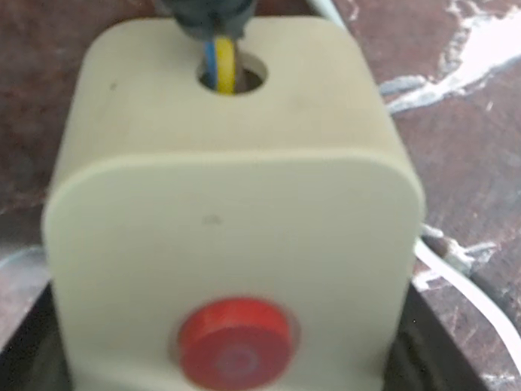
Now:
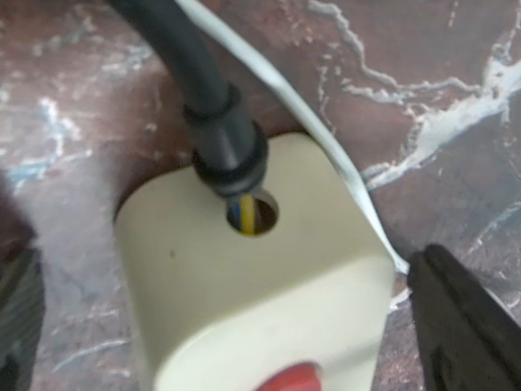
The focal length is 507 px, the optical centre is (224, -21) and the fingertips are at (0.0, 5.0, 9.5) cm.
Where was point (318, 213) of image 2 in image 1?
[319, 94]
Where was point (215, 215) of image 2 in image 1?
[184, 66]
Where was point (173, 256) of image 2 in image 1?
[113, 89]
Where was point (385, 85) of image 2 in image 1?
out of view
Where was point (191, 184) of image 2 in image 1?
[168, 32]
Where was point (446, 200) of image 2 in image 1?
[495, 150]
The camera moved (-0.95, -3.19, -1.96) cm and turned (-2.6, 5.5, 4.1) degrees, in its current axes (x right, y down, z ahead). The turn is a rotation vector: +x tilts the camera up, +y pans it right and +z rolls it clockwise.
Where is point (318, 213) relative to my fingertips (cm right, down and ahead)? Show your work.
Match in image 1: (319, 94)
Lens distortion: small
Without the rotation = (319, 94) rotated by (2.6, -5.5, -4.1) degrees = (276, 63)
Disparity in y = 63 - 213 = -150 px
Pixels from centre = 63 - (-21) = 84 px
Depth = (focal length * move down - pixels from centre * move ahead) / disparity = (507 * (-3.19) - 84 * (-1.96)) / (-150) = (-1617.33 - (-164.64)) / (-150) = -1452.69 / (-150) = 9.7 cm
Right of the camera: about 1.8 cm
Down from the camera: about 4.2 cm
Offset = (right, down, depth) - fingertips = (1.8, 4.2, 9.7) - (0.0, 5.0, 9.5) = (1.8, -0.8, 0.2) cm
Between the fingers? maybe
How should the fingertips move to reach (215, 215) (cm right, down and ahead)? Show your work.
Match in image 1: (184, 66)
Lens distortion: small
Without the rotation = (184, 66) rotated by (2.6, -5.5, -4.1) degrees = (141, 48)
Disparity in y = 48 - 215 = -167 px
Pixels from centre = 48 - (-21) = 69 px
Depth = (focal length * move down - pixels from centre * move ahead) / disparity = (507 * (-3.19) - 69 * (-1.96)) / (-167) = (-1617.33 - (-135.24)) / (-167) = -1482.09 / (-167) = 8.9 cm
Right of the camera: about -0.2 cm
Down from the camera: about 3.9 cm
Offset = (right, down, depth) - fingertips = (-0.2, 3.9, 8.9) - (0.0, 5.0, 9.5) = (-0.2, -1.1, -0.6) cm
Between the fingers? maybe
